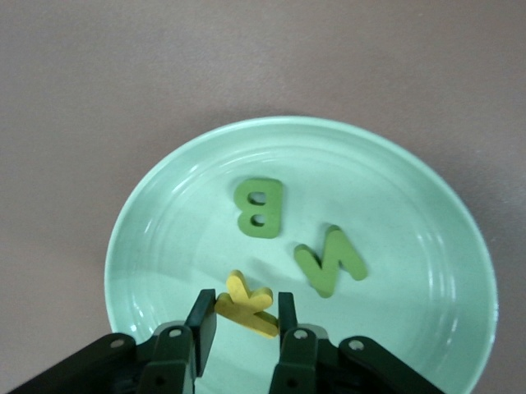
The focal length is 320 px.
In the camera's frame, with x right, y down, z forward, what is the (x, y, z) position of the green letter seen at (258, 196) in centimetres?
(-0.4, -0.2, 17.2)
